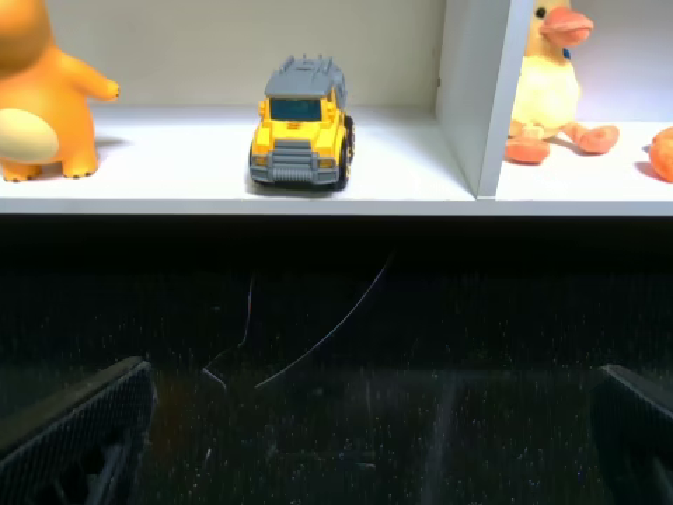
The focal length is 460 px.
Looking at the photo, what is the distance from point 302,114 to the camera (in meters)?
0.28

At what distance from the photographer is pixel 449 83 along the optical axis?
379 mm

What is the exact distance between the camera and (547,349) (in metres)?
0.31

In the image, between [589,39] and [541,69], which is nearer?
[541,69]

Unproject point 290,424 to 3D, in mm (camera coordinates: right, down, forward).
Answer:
(-26, 100, 265)

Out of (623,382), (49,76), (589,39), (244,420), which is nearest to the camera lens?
(623,382)

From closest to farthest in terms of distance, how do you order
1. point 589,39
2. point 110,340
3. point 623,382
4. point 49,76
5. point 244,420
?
point 623,382, point 244,420, point 49,76, point 110,340, point 589,39

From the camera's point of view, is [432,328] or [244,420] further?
[432,328]

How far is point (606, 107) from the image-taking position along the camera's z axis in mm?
412

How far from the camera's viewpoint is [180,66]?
0.44 meters

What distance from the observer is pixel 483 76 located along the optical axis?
0.925ft

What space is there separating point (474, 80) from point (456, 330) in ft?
0.57

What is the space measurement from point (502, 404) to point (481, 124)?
17.4cm

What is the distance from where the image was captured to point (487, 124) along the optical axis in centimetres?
27.4

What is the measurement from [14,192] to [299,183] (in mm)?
188

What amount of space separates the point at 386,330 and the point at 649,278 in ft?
0.78

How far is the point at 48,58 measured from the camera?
287 millimetres

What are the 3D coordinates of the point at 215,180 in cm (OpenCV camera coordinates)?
(-8.3, -5.0, 31.4)

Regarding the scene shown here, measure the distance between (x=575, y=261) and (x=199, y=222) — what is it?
1.178 ft

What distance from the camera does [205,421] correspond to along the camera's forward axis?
0.27 m

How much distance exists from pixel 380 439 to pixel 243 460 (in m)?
0.08

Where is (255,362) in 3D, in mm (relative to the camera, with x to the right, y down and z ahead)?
(-54, 74, 304)

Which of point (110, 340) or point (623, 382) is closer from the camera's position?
point (623, 382)
